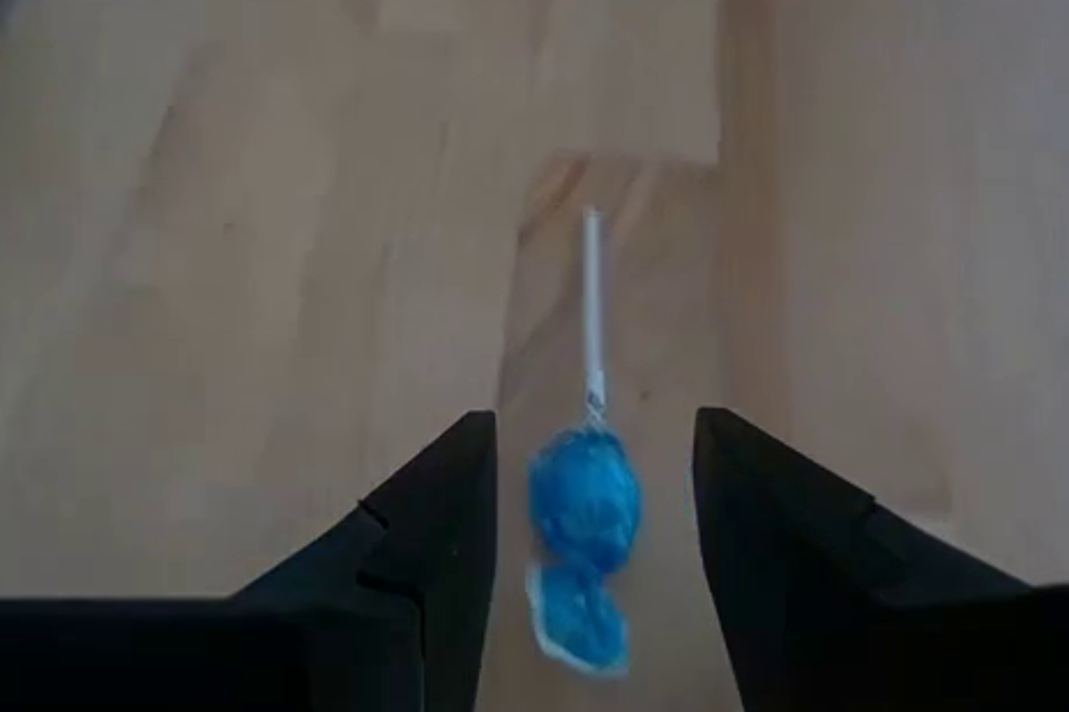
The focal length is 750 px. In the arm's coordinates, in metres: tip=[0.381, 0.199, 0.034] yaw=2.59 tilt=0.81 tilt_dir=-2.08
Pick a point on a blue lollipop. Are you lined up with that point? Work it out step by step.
Blue lollipop: at (584, 482)
Going straight down, the gripper lands at: (572, 479)
Error right in the image ≈ 0.001 m
Error up in the image ≈ 0.000 m
Image right, in the arm's axes = (cos(yaw), sin(yaw)) = (cos(2.59), sin(2.59)) = (-0.852, 0.524)
Image up, in the arm's axes = (-sin(yaw), cos(yaw)) = (-0.524, -0.852)
Move = error right × image right + error up × image up = 0.001 × (-0.852, 0.524) + 0.000 × (-0.524, -0.852) = (-0.001, 0.001) m
Target = tip + move = (0.381, 0.199) + (-0.001, 0.001) = (0.380, 0.200) m
Distance to move = √((-0.001)² + 0.001²) = 0.001 m
Lined up (within 0.02 m)? 0.001 < 0.02, so yes
